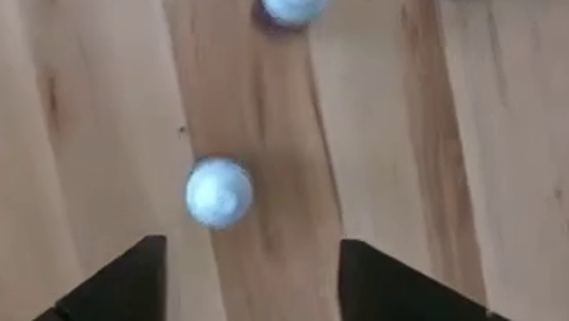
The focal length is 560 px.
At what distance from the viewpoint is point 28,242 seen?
17.1 cm

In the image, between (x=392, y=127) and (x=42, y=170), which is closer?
(x=42, y=170)

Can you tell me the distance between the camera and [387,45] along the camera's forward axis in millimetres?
190

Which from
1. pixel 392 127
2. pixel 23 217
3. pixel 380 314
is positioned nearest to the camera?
pixel 380 314

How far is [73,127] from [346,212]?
93 millimetres

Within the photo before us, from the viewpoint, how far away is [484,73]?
19.6 cm

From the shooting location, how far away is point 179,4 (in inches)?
6.94

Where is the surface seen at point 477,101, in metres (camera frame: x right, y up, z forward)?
(0.063, 0.020, 0.196)

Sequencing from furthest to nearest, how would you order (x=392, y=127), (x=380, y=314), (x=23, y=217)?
(x=392, y=127) → (x=23, y=217) → (x=380, y=314)

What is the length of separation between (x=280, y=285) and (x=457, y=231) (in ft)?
0.205

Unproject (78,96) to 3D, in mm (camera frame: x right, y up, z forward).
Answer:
(-65, 20, 172)

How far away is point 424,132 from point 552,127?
0.146 feet

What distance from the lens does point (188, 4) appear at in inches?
6.96

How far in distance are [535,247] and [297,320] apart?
85mm

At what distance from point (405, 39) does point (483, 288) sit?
0.089m

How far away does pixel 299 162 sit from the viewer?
0.611 ft

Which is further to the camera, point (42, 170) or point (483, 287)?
point (483, 287)

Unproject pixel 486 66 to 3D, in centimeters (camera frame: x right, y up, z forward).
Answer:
(6.6, 3.1, 19.6)

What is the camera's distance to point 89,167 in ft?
0.570

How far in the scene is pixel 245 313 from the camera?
186 millimetres

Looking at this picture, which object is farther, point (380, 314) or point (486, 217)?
point (486, 217)

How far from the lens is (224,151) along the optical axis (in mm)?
181

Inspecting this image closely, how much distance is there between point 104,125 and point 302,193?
68mm
